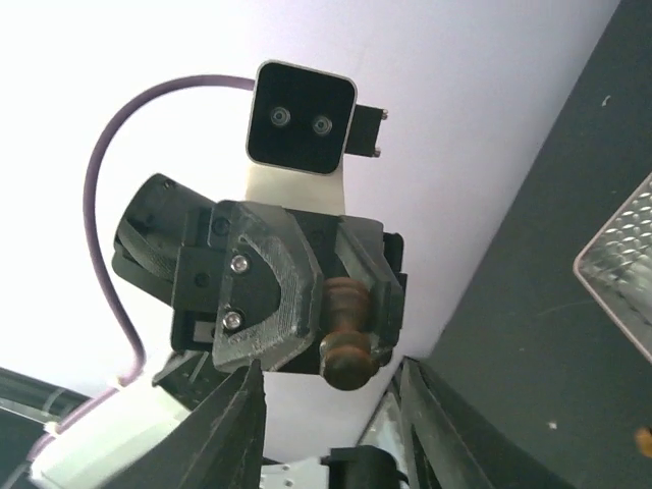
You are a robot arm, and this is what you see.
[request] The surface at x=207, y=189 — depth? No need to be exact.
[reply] 0.63 metres
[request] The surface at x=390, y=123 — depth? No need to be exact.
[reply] 0.61 metres
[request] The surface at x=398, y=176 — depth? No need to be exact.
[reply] 0.63 metres
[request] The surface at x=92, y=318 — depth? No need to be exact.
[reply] 0.68 metres
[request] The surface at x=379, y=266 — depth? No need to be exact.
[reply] 0.11 metres
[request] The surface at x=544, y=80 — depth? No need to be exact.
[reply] 0.60 metres
